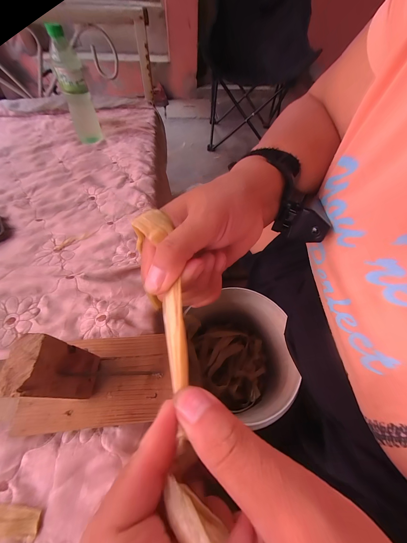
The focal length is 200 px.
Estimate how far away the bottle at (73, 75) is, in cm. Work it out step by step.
Endpoints: (49, 22), (95, 142)
Actual size ≈ 33.0 cm
Size in the image = √((95 − 49)² + (142 − 22)²) = 129 px
Distance from the camera = focal length × actual size ÷ size in the image = 200 × 33.0 ÷ 129 = 51.2 cm
